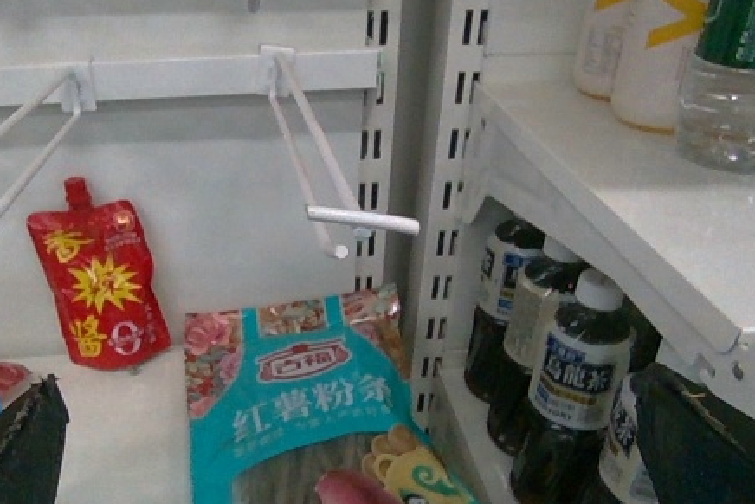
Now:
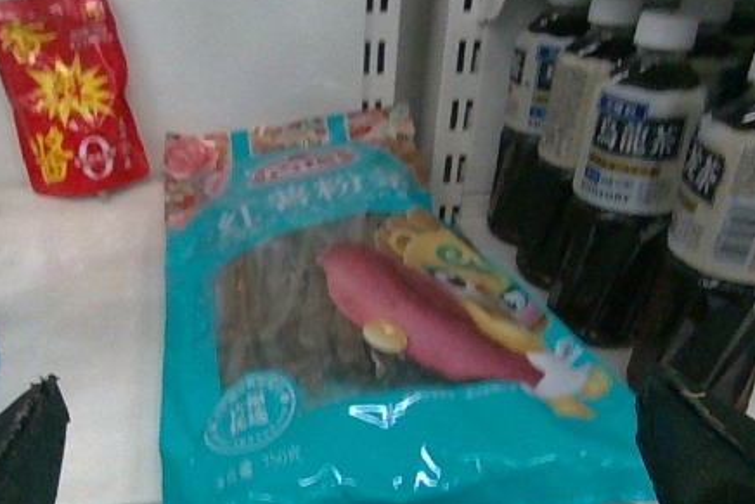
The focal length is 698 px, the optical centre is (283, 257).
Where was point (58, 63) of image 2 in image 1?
[93, 262]
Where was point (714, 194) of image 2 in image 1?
[630, 449]
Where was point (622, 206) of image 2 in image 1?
[566, 422]
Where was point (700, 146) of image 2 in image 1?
[621, 404]
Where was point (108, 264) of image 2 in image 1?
[140, 451]
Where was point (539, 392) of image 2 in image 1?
out of view
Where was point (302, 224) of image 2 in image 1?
[303, 440]
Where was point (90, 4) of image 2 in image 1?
[122, 216]
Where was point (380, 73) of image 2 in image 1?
[370, 255]
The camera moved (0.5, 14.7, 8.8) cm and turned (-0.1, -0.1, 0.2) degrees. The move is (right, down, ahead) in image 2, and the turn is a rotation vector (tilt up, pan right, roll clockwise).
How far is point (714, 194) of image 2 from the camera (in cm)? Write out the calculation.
Same point in image 1: (630, 449)
Lens distortion: small
Without the rotation = (630, 449) rotated by (0.1, 0.1, -0.2) degrees = (632, 447)
Disparity in y = 447 - 194 = 253 px
Pixels from centre = 447 - 257 = 190 px
Depth = (focal length × move down - pixels from centre × move ahead) / disparity = (698 × 14.7 - 190 × 8.8) / 253 = (10260.6 - 1672) / 253 = 8588.6 / 253 = 33.9 cm
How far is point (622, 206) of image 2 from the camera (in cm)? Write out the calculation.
Same point in image 1: (566, 422)
Lens distortion: small
Without the rotation = (566, 422) rotated by (0.1, 0.1, -0.2) degrees = (568, 420)
Disparity in y = 420 - 206 = 214 px
Pixels from centre = 420 - 257 = 163 px
Depth = (focal length × move down - pixels from centre × move ahead) / disparity = (698 × 14.7 - 163 × 8.8) / 214 = (10260.6 - 1434.4) / 214 = 8826.2 / 214 = 41.2 cm
